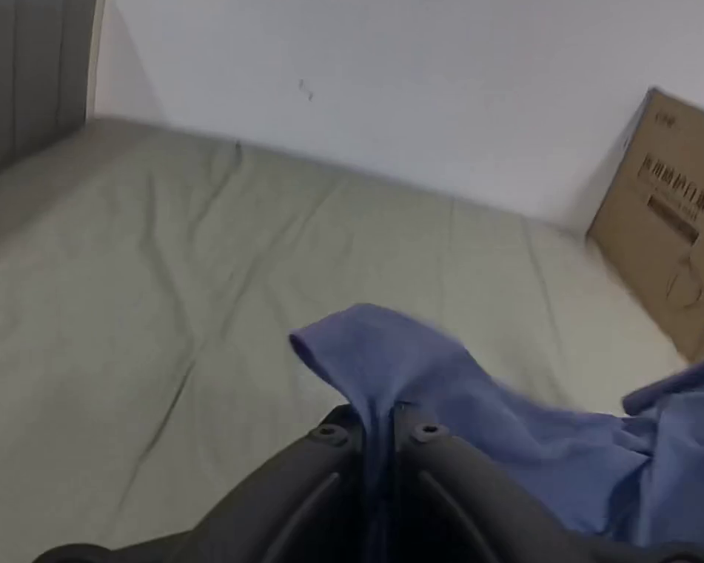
So how much further back is the point at (x=294, y=137) than the point at (x=265, y=330), then?

My estimate is 20.4 inches.

Tell me the distance between the camera and the point at (x=105, y=67).

Roughly 35.8 inches from the viewpoint.

Estimate the distance from the camera to the point at (x=310, y=153).

Roughly 41.8 inches from the viewpoint.

what depth is the point at (x=684, y=294) at

The camera is 30.1 inches from the point at (x=684, y=294).

